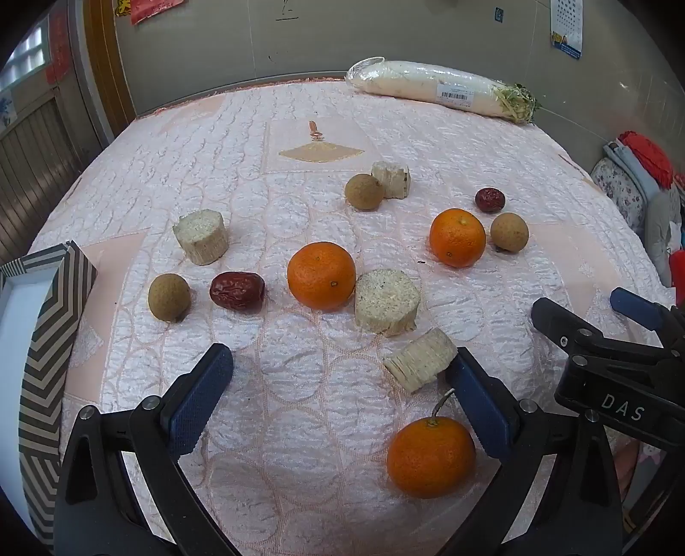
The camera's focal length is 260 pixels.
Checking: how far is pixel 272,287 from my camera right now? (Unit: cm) About 13.6 centimetres
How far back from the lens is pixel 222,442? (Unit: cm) About 8.9 centimetres
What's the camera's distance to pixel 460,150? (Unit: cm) About 23.7 centimetres
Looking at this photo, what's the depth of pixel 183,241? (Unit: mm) About 131 millimetres
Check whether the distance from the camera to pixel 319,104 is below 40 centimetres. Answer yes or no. Yes
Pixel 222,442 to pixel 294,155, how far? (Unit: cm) About 22.3 centimetres
